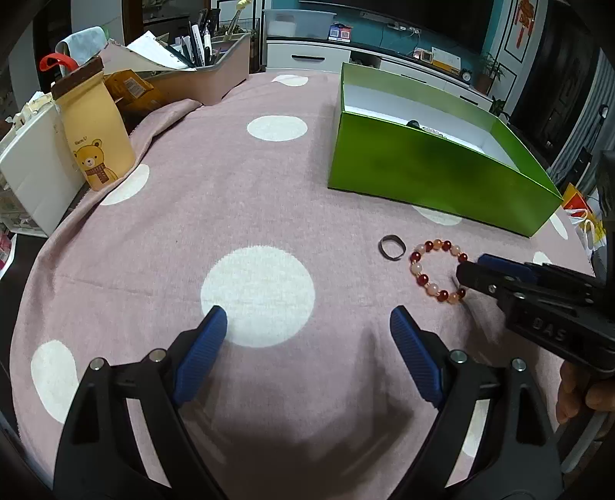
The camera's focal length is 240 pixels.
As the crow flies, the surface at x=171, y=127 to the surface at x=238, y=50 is 19 cm.
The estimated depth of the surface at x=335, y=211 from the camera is 19 cm.
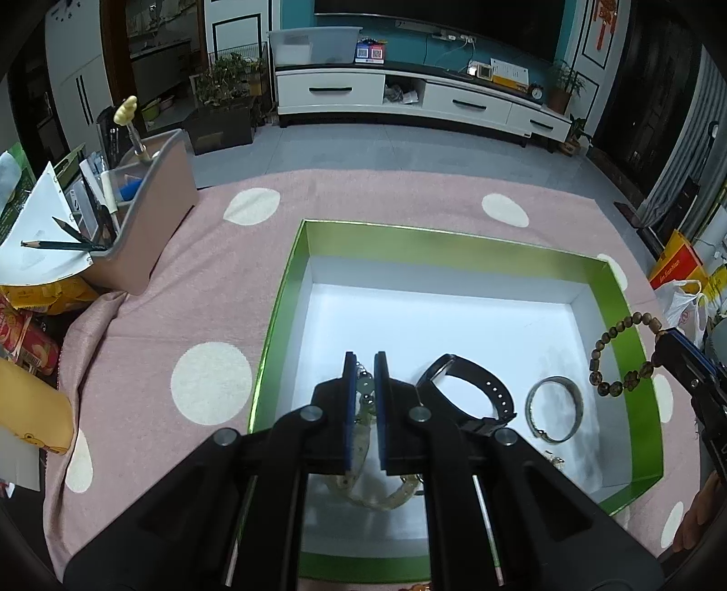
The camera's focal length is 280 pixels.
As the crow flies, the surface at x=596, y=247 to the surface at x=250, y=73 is 180 cm.
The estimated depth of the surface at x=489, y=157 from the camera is 140 cm.
